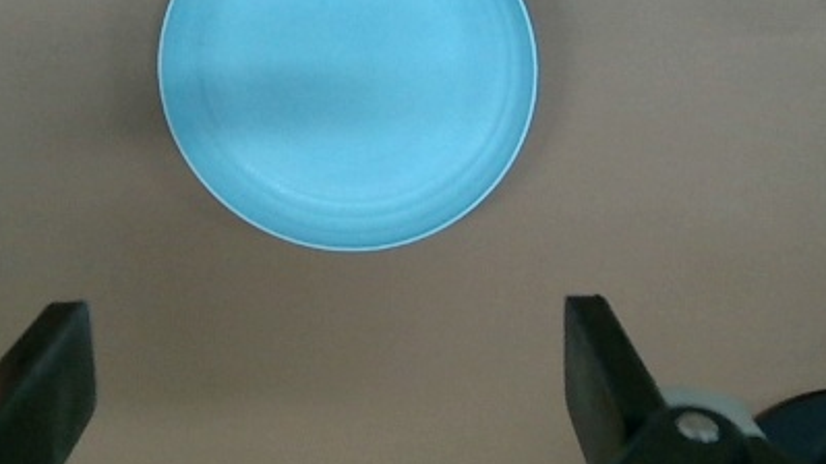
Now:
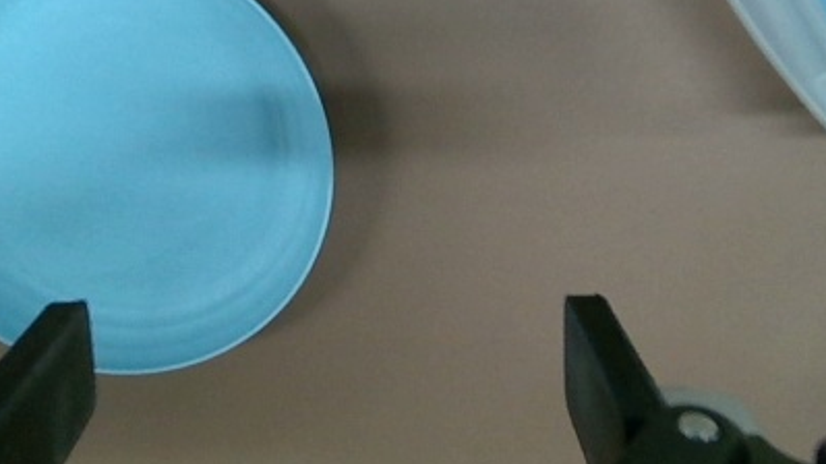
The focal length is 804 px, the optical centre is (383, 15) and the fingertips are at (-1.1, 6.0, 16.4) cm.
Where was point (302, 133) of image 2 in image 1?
[506, 45]
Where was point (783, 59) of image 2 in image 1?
out of view
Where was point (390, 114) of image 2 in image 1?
[573, 26]
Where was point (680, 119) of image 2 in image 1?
[802, 18]
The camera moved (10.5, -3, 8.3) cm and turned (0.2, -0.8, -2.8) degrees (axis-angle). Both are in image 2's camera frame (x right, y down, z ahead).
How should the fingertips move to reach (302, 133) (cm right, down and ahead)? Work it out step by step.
Match in image 1: (506, 45)
Lens distortion: small
Without the rotation = (506, 45) rotated by (-0.2, 0.8, 2.8) degrees = (516, 54)
Parallax in x = 516 − 302 = 214 px
Pixels from centre = 516 − 383 = 133 px
Depth = (focal length × move right − pixels from centre × move ahead) / parallax = (804 × 10.5 − 133 × 8.3) / 214 = (8442 − 1103.9) / 214 = 7338.1 / 214 = 34.3 cm
Right of the camera = (x − centre x) × depth / focal length = (302 − 383) × 34.3 / 804 = -3.5 cm
Down from the camera = (y − centre y) × depth / focal length = (133 − 15) × 34.3 / 804 = 5.0 cm
Offset = (right, down, depth) − fingertips = (-3.5, 5.0, 34.3) − (-1.1, 6.0, 16.4) = (-2.4, -1.0, 17.9) cm
Between the fingers? no
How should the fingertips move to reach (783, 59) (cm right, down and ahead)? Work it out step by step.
Match in image 1: out of view, so can't triangulate
Depth by eye ≈ 27.3 cm
Right of the camera = (x − centre x) × depth / focal length = (783 − 383) × 27.3 / 804 = 13.6 cm
Down from the camera = (y − centre y) × depth / focal length = (59 − 15) × 27.3 / 804 = 1.5 cm
Offset = (right, down, depth) − fingertips = (13.6, 1.5, 27.3) − (-1.1, 6.0, 16.4) = (14.7, -4.5, 10.9) cm
Between the fingers? no
